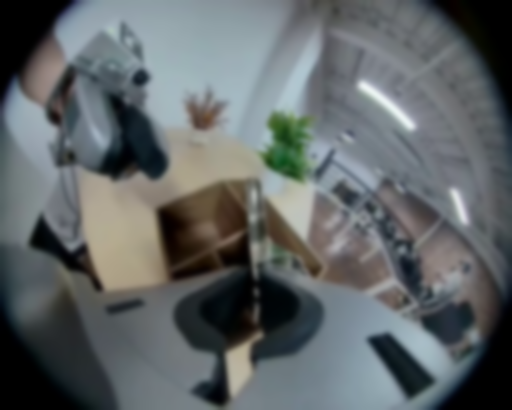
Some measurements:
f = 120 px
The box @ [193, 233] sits 21.8 cm from the camera.
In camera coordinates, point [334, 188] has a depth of 273.4 cm.
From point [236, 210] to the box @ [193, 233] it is 11.2 cm.
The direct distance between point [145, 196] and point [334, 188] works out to 343.2 cm.
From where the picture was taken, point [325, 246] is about 156.0 cm away.
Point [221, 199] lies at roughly 20.3 cm from the camera.
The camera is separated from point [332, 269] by 127.5 cm.
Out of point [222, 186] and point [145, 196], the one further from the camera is point [145, 196].
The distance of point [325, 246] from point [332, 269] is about 35.7 cm.
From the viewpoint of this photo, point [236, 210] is 17.7 cm away.
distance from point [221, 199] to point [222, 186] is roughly 2.5 cm
